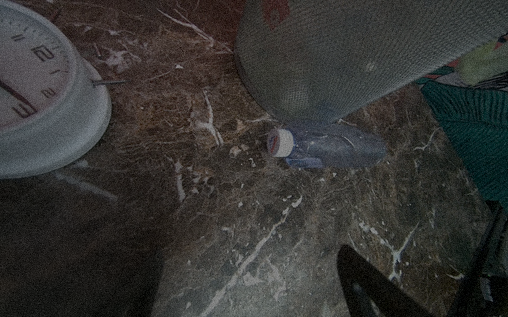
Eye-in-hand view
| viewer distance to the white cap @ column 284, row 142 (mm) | 199 |
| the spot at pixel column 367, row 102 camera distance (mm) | 215 |
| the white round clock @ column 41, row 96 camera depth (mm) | 124 |
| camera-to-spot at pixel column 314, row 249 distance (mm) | 222 |
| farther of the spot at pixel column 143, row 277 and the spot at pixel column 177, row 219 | spot at pixel column 177, row 219 |
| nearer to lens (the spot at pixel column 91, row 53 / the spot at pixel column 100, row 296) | spot at pixel column 100, row 296 |
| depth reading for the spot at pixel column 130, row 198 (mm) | 163 |
